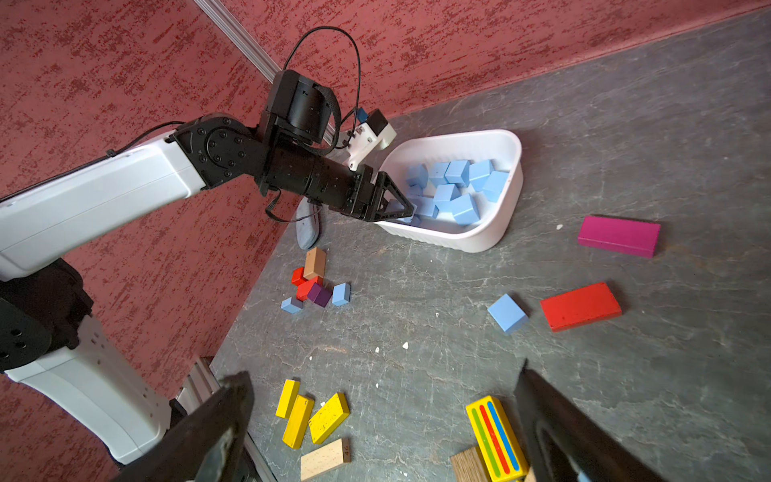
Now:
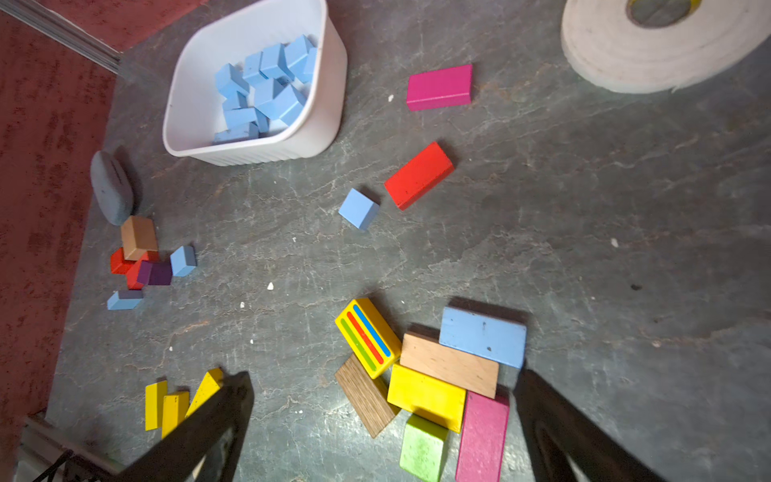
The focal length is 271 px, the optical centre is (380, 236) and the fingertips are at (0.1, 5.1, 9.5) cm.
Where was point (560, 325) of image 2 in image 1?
out of view
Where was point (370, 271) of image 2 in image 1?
[506, 375]
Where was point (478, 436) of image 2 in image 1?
out of view
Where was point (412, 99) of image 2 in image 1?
[585, 236]
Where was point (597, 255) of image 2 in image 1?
out of view
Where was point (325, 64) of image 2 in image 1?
[509, 191]
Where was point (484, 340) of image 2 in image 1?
out of view
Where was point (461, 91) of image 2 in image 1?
[643, 246]
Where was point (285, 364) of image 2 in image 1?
[402, 421]
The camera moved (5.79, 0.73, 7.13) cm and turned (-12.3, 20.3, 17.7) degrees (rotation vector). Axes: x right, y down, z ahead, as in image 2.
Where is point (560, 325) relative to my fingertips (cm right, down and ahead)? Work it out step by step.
Match in image 1: out of view, so can't triangulate
Estimated depth ≈ 19.8 cm
Right of the camera ≈ 13.2 cm
Down from the camera ≈ 6.1 cm
From the fingertips = (right, down, depth) - fingertips = (13.2, 6.1, 19.8) - (0.1, 5.1, 9.5) = (13.1, 1.0, 10.3) cm
Between the fingers? no
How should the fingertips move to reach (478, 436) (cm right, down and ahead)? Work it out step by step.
Match in image 1: out of view, so can't triangulate
Estimated depth ≈ 19.4 cm
Right of the camera ≈ 7.0 cm
Down from the camera ≈ 13.4 cm
From the fingertips = (right, down, depth) - fingertips = (7.0, 13.4, 19.4) - (0.1, 5.1, 9.5) = (6.9, 8.3, 9.9) cm
Between the fingers? no
